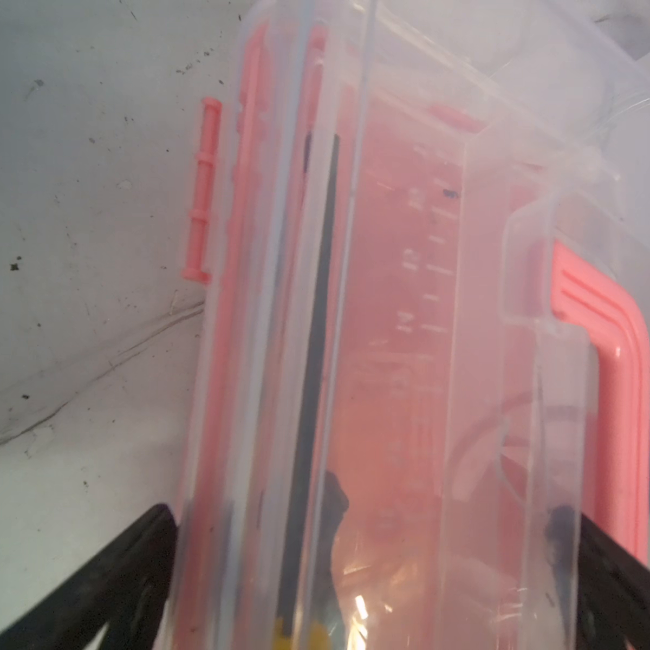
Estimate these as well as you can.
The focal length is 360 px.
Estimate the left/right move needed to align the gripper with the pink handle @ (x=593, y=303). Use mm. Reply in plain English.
52 mm to the right.
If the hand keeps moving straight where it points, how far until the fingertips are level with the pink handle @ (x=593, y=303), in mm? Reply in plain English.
About 14 mm along the axis.
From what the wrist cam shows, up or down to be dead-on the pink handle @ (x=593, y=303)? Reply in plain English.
The gripper should go up.
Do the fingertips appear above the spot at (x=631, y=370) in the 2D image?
No.
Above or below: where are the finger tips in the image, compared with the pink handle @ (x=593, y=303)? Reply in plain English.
In the image, the finger tips are below the pink handle @ (x=593, y=303).
